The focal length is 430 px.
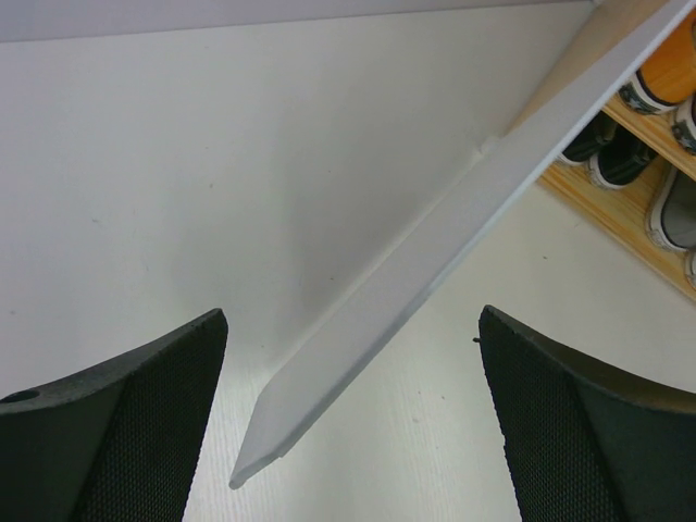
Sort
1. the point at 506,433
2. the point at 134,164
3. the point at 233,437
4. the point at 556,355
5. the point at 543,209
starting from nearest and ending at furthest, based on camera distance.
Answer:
the point at 556,355 → the point at 506,433 → the point at 233,437 → the point at 134,164 → the point at 543,209

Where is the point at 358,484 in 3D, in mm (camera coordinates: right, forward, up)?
(5, 454, -238)

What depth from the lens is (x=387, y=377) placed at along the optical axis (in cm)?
47.8

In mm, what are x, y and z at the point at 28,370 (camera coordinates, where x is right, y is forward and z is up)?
(-329, 426, -109)

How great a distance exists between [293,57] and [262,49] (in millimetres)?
38

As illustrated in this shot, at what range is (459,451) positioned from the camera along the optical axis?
1.561ft

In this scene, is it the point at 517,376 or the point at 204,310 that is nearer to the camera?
the point at 517,376

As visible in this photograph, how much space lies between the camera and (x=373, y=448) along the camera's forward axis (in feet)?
1.517

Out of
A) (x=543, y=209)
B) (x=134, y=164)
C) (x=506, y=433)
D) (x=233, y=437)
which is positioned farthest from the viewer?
(x=543, y=209)

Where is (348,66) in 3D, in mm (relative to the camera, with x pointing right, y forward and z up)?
(-7, 539, 249)

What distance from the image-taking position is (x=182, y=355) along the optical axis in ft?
0.364

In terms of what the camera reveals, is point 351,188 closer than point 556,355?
No

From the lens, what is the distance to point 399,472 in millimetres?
462

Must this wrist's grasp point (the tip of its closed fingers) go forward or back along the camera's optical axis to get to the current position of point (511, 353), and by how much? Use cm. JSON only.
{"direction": "back", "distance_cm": 3.2}

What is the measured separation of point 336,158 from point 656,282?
1.458ft

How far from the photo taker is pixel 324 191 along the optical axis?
1.658 feet

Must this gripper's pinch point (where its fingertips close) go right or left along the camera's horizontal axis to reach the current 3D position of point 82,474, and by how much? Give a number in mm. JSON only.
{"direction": "left", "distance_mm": 45}

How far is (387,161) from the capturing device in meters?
0.524

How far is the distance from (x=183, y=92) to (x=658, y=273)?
2.083 feet

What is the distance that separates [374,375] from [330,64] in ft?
1.262

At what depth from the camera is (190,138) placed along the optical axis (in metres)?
0.492

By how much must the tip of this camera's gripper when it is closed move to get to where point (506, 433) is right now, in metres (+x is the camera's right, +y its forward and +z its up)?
(0.046, -0.026, -0.031)

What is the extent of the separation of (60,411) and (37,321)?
0.465m

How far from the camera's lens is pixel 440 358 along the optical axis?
491mm

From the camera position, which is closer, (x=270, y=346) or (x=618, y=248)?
(x=270, y=346)

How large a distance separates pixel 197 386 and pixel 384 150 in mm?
448

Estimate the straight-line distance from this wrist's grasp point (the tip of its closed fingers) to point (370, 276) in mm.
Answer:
345
